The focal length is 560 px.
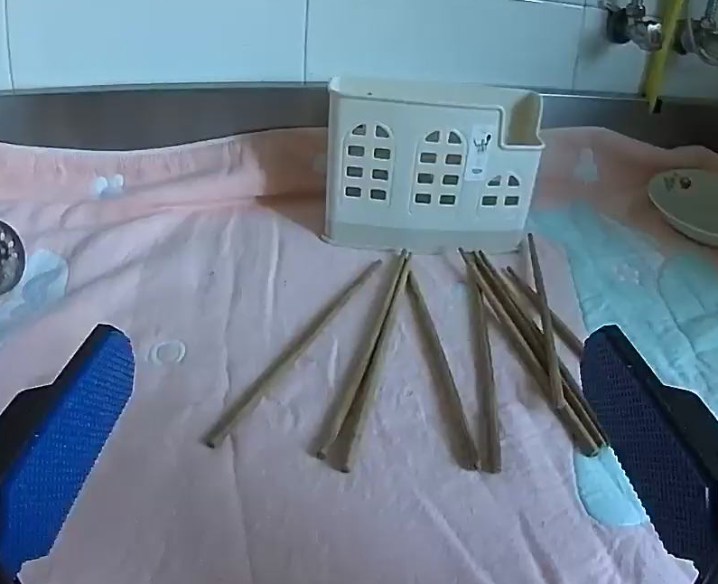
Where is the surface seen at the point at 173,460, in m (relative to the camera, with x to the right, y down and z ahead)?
(-0.104, 0.100, 0.298)

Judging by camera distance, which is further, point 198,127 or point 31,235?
point 198,127

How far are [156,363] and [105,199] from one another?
9.63 inches

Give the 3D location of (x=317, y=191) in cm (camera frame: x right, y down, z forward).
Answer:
(-4.4, -10.6, 58.2)

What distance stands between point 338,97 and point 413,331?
0.197 metres

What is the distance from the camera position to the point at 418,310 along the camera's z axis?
43.6cm

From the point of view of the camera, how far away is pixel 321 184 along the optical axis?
580mm

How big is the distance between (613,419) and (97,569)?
25.0 cm

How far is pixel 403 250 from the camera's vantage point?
50.1cm

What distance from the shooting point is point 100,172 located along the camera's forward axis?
1.744 feet

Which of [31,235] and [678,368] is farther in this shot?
[31,235]

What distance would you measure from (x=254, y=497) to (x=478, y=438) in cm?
13.8

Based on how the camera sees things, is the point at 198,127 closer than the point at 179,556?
No

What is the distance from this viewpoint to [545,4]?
55.1 centimetres

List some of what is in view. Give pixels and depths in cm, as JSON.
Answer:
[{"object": "white holder", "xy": [424, 164], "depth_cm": 46.3}]

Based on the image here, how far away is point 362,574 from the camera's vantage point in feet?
0.831

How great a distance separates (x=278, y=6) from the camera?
50.4 centimetres

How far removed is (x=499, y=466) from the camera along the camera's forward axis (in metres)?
0.310
